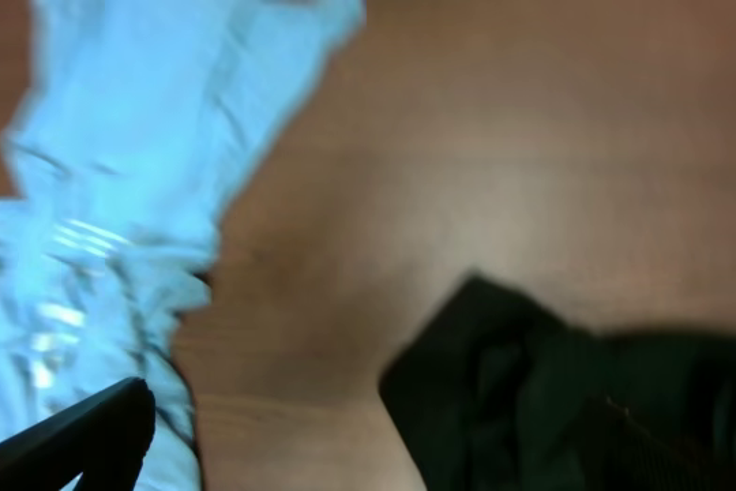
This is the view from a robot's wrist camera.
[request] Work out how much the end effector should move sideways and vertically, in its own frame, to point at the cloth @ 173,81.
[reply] left: 159 millimetres, up: 35 millimetres
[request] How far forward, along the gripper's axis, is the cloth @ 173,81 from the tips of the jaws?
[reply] 310 millimetres
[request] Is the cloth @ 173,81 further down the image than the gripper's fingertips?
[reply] no
